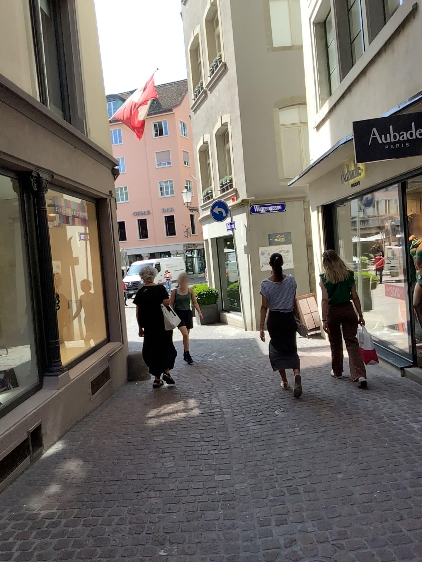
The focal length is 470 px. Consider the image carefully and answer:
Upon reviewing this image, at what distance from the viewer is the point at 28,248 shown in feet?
14.6

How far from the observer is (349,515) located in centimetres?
263

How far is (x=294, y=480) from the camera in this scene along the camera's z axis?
3146mm

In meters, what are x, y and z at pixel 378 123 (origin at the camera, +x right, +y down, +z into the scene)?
(1.47, -1.38, 4.12)

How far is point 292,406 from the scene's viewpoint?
485 cm

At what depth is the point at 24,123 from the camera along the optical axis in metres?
4.07

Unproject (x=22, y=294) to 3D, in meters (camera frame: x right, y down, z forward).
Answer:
(-1.83, 0.14, 4.50)

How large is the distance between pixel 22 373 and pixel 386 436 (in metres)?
3.30

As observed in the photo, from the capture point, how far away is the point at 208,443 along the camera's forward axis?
158 inches

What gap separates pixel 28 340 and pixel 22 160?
5.61 feet

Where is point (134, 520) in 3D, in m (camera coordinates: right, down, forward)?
(-0.46, 1.44, 2.79)

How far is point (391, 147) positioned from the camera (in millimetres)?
4117

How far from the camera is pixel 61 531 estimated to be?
2721mm

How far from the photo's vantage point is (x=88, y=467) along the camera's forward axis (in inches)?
142

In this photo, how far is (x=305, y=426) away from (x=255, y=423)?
1.63ft

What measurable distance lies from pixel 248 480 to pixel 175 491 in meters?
0.50
